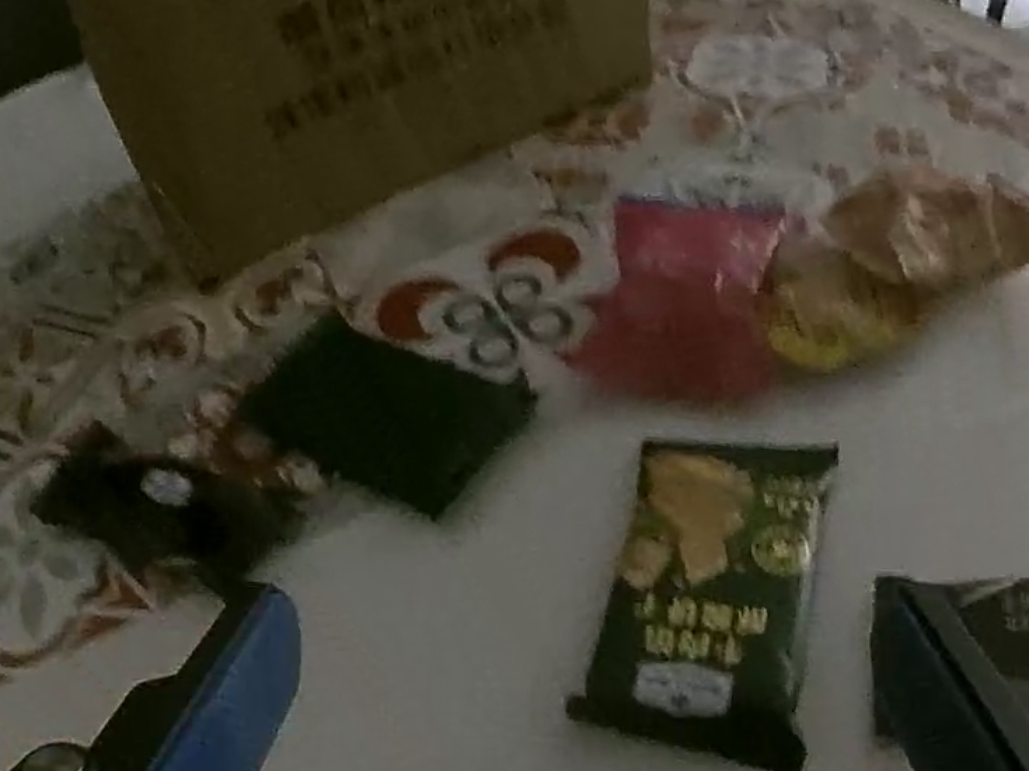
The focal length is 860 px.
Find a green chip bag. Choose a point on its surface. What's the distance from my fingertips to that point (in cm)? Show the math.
Where the fingertips would meet: at (584, 589), depth ≈ 13.1 cm
Green chip bag: at (717, 590), depth ≈ 18.9 cm
Ahead = object depth - fingertip depth = 18.9 - 13.1 = 5.8 cm
Right of the fingertips ≈ 3.0 cm
Down from the fingertips ≈ 1.6 cm
Straight-line distance = √(ahead² + right² + down²) = √(5.8² + 3.0² + 1.6²) = 6.7 cm
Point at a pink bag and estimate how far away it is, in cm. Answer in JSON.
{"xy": [689, 289], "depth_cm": 24.7}
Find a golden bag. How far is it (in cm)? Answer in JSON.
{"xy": [920, 240], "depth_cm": 24.2}
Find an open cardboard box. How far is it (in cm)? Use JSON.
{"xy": [359, 30], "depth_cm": 29.4}
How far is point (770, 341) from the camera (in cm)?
24.1
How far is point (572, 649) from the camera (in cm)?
19.5
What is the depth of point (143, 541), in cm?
22.1
